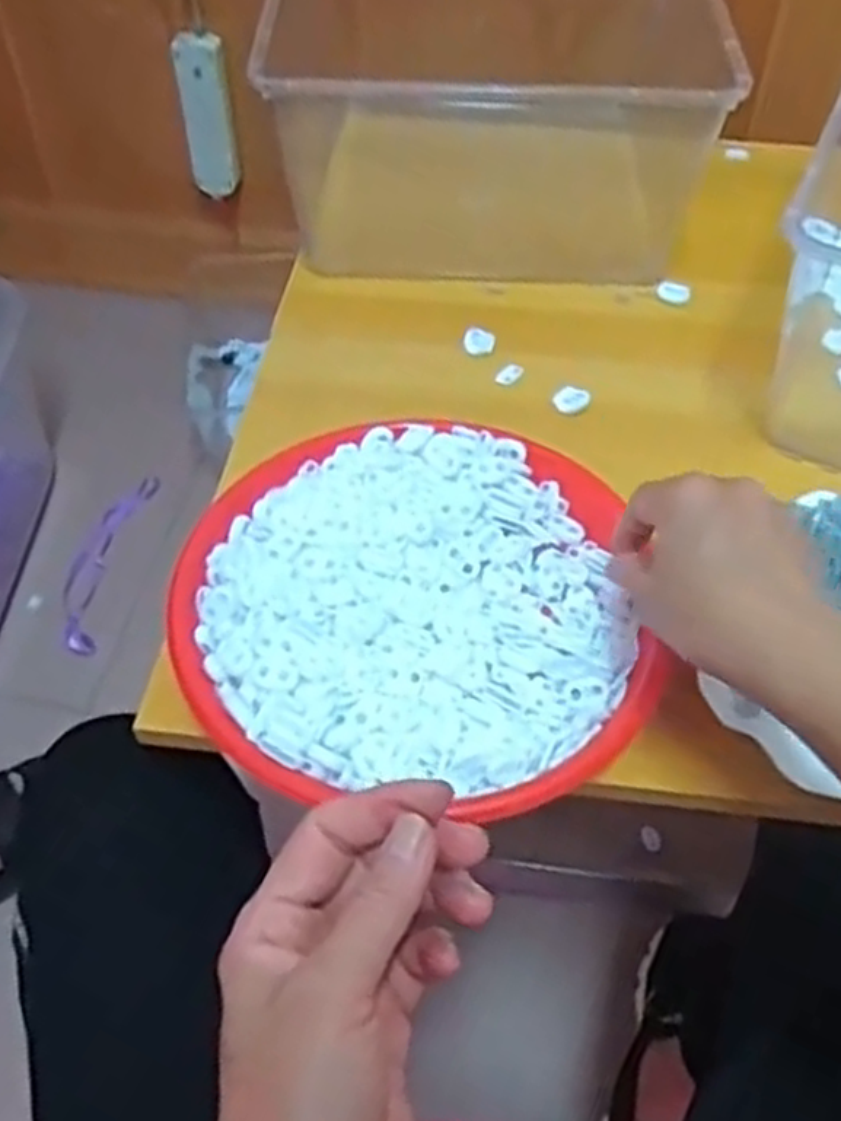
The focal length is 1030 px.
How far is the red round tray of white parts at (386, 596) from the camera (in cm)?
50.2
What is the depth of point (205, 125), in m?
1.179
